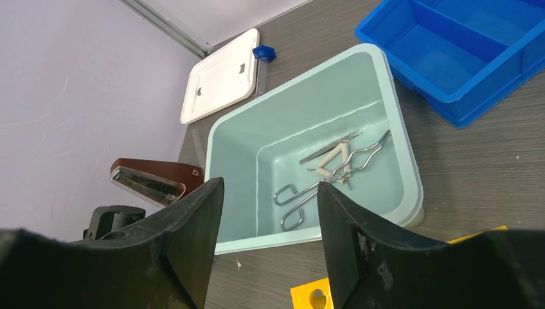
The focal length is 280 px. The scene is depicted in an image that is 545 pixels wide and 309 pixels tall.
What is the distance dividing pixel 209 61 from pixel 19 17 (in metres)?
0.43

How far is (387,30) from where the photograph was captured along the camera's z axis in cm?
43.2

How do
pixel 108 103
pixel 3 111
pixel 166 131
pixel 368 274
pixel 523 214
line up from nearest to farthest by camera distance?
1. pixel 368 274
2. pixel 523 214
3. pixel 3 111
4. pixel 108 103
5. pixel 166 131

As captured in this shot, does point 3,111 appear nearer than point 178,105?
Yes

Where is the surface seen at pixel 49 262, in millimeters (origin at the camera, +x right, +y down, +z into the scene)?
(-32, 15, 39)

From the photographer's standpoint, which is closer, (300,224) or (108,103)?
(300,224)

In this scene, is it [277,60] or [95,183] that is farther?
[95,183]

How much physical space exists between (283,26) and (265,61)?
107mm

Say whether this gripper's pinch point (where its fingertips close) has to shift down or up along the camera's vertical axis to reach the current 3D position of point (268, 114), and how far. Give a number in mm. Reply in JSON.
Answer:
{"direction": "up", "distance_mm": 81}

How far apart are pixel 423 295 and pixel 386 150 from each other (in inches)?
15.19

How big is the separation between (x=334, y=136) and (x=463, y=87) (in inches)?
8.13

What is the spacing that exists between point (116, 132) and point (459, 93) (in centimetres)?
76.6

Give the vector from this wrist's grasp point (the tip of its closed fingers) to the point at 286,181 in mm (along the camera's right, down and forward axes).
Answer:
(27, 30, 358)

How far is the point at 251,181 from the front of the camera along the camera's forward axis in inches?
19.35

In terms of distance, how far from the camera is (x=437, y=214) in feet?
1.13

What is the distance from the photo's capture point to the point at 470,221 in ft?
1.05

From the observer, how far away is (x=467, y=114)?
34.0 centimetres

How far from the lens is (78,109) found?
674mm

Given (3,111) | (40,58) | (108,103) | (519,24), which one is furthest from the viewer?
(108,103)

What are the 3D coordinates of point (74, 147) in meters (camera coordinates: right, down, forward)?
(-0.483, -0.018, 0.667)

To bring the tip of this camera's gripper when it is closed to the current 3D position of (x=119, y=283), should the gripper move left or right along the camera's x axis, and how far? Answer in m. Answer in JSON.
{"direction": "left", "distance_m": 0.028}

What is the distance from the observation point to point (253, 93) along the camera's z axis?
2.198 ft

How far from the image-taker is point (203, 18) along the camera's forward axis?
82.0cm

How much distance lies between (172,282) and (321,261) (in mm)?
378

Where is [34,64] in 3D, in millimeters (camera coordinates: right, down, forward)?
(-534, -202, 613)

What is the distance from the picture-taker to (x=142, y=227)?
8.3 cm

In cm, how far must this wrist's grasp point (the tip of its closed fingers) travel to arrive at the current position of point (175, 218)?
6.6
